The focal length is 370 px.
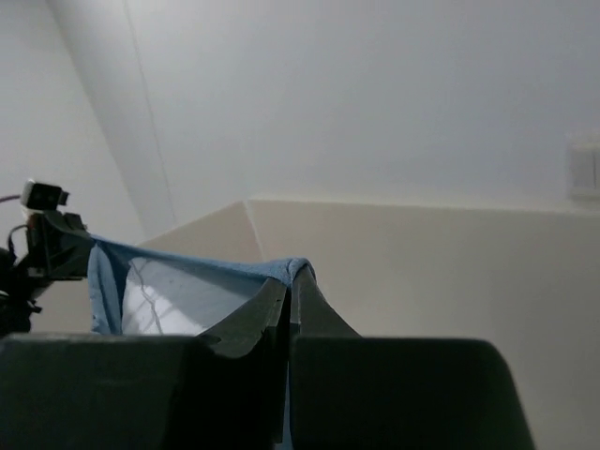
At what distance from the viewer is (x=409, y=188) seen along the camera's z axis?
672mm

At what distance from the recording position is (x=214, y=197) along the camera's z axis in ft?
3.83

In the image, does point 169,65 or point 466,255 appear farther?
point 169,65

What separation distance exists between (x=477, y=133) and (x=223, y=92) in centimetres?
62.8

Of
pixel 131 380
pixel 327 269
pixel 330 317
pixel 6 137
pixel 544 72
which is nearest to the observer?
pixel 131 380

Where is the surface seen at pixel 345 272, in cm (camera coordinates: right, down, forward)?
(8.1, 11.3, 84.2)

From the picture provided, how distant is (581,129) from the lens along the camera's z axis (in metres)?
0.47

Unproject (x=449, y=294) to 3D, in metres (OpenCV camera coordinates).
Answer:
(0.249, 0.129, 0.655)

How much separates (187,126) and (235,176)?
0.788 ft

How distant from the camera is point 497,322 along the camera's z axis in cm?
60.5

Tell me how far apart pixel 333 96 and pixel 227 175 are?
47.2 centimetres

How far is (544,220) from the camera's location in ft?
1.65

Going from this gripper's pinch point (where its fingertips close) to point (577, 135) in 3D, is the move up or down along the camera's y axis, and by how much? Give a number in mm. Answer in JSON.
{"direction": "up", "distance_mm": 132}

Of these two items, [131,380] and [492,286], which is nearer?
[131,380]

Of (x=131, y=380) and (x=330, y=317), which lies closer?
(x=131, y=380)

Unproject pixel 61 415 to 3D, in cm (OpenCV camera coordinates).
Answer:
(-2.0, 1.6, 3.0)

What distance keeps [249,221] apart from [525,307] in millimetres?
742

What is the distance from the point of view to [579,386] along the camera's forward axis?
1.810 ft

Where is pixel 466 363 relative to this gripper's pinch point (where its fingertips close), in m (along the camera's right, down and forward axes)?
(0.020, -0.007, -0.116)

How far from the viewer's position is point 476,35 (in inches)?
19.82

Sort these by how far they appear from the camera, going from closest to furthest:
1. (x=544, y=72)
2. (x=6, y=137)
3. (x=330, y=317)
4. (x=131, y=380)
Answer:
(x=131, y=380) → (x=330, y=317) → (x=544, y=72) → (x=6, y=137)

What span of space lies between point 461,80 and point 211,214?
2.341ft

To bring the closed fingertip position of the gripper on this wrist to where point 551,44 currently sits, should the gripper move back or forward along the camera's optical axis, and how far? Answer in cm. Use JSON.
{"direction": "forward", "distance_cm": 30.4}

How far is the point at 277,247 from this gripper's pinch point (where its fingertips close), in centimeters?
85.6

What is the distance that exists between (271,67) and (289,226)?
37.0 cm

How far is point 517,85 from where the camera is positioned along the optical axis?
1.624 feet

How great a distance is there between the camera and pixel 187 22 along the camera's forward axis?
910mm
